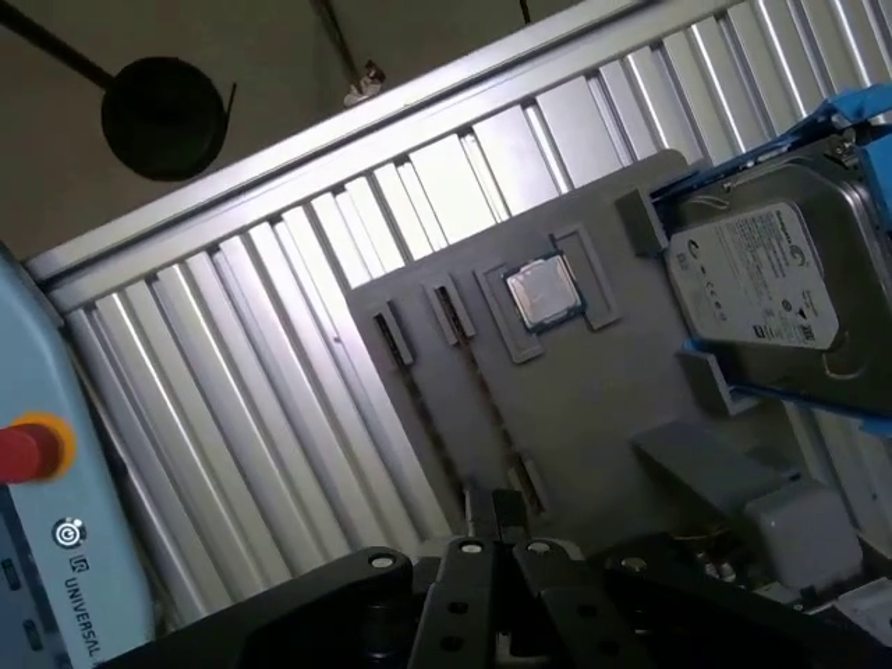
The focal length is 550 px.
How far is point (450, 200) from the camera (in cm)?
31.3
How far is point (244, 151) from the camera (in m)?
1.113
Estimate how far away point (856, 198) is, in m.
0.166
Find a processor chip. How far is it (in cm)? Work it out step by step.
Pixel: (547, 296)
Edges: (532, 262), (558, 322)
Size in the image = sqrt((558 - 532)**2 + (322 - 262)**2) = 65 px
Real size ~ 3.6 cm
Distance from the camera = focal length * real size / size in the image = 550 * 3.6 / 65 = 30.5 cm
